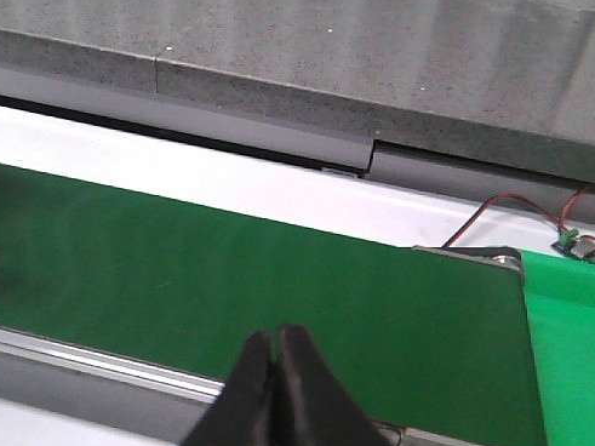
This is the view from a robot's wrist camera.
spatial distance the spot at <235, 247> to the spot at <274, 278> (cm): 3.9
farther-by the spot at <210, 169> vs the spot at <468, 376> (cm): 25.9
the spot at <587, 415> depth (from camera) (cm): 42.5
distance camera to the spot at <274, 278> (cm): 39.8
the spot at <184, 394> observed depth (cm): 33.7
